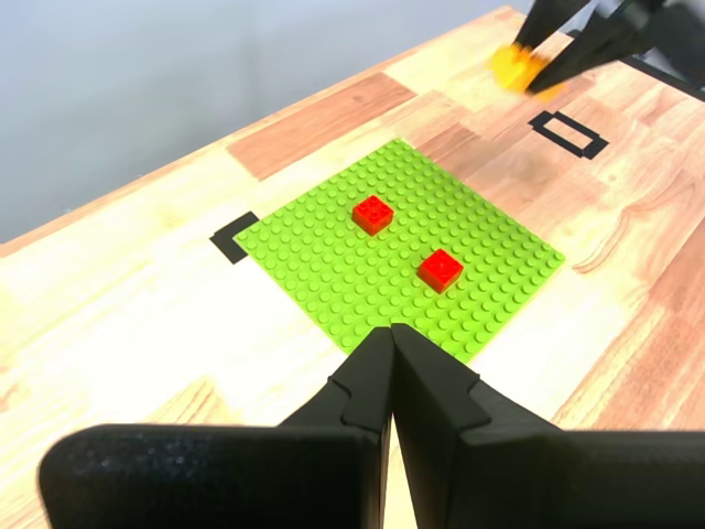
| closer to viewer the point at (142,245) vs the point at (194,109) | the point at (142,245) |
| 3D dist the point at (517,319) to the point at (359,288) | 156 mm |
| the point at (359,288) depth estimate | 424 mm |
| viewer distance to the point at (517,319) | 420 mm |
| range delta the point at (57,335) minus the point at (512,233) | -100 mm |
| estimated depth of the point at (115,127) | 738 mm |
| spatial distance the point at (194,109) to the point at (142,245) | 472 mm |
